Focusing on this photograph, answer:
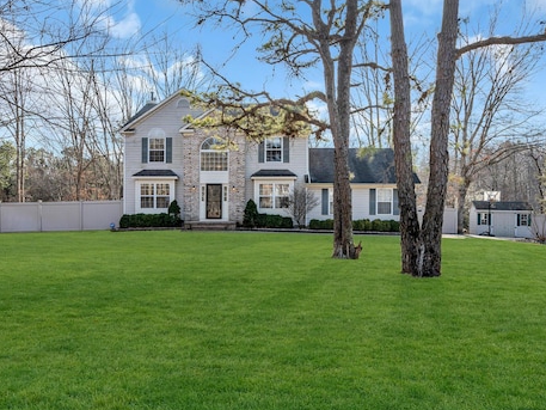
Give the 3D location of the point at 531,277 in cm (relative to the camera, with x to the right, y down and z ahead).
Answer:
(467, 132, 828)

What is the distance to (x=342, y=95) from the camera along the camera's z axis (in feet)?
39.4

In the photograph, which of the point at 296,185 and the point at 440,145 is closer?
the point at 440,145

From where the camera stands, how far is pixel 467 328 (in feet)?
15.5

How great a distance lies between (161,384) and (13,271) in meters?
6.44

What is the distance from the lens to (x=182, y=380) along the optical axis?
10.4 feet

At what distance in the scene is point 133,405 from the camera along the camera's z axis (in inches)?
107

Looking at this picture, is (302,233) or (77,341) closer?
(77,341)

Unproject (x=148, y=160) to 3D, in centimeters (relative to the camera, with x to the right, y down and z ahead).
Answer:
(-673, -239, 2420)

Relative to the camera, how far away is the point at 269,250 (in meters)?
12.6

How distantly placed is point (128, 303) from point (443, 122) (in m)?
6.34

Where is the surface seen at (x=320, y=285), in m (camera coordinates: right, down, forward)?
(0.76, 1.29, 7.25)

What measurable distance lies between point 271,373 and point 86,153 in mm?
34798

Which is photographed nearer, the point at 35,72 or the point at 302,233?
the point at 35,72

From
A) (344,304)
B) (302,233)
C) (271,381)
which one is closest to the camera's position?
(271,381)

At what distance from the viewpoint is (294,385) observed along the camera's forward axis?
10.2ft

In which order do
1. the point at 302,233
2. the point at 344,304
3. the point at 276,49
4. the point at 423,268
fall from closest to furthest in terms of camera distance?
the point at 344,304 < the point at 423,268 < the point at 276,49 < the point at 302,233

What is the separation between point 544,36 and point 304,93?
290 inches

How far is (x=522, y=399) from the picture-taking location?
2923 millimetres

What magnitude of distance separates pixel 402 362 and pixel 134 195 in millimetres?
21914

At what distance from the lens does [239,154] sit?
78.0ft

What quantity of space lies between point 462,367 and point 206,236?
1503 centimetres

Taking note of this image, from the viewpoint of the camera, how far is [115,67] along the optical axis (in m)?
4.46
